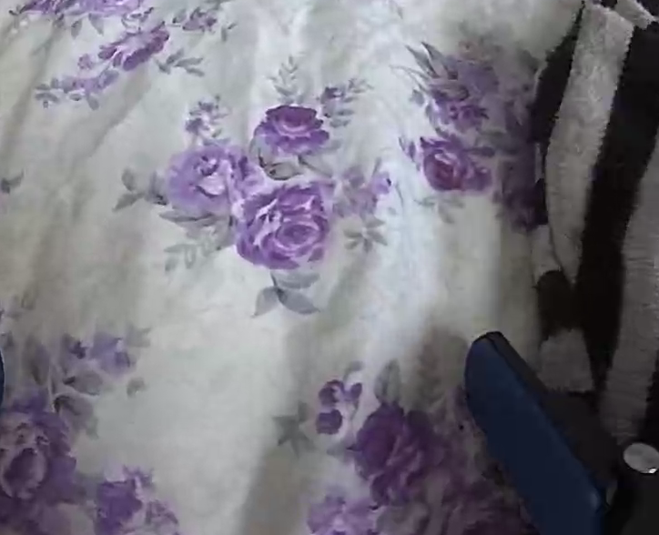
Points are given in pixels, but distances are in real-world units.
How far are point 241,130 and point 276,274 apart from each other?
0.123 ft

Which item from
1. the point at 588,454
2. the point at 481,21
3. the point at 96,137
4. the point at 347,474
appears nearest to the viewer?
the point at 588,454

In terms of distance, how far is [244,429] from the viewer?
0.098m

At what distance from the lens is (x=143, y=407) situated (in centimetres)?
9.7

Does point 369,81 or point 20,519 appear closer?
point 20,519

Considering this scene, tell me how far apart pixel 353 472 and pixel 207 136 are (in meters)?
0.080

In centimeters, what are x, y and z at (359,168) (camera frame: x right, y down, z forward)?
(0.7, -2.2, 12.4)

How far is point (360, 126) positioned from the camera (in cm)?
13.0

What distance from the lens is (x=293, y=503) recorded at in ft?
0.310

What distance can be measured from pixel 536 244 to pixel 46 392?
0.353ft

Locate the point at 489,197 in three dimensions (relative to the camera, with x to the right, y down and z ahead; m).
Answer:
(0.037, -0.015, 0.126)

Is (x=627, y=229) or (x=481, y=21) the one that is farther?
(x=481, y=21)

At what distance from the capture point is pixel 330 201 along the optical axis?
0.119 metres

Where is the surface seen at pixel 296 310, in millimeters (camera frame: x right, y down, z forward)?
(-6, 8, 108)

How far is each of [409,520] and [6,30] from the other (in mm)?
187

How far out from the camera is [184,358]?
10.1 centimetres

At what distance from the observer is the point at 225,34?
14.2 cm

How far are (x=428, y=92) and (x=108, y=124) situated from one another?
0.268 ft

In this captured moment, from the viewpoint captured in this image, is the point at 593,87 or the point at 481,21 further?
the point at 481,21

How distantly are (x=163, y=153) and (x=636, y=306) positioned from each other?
0.357 feet

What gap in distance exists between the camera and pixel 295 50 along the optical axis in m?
0.139

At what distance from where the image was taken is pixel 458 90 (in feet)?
0.458

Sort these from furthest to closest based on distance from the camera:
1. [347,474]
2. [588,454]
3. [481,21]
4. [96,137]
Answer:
[481,21] > [96,137] > [347,474] > [588,454]
